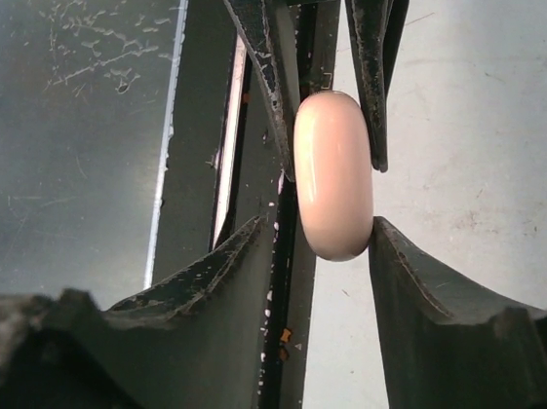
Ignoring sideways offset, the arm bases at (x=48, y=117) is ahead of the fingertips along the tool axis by 26 centimeters.
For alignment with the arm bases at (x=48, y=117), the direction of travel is left.
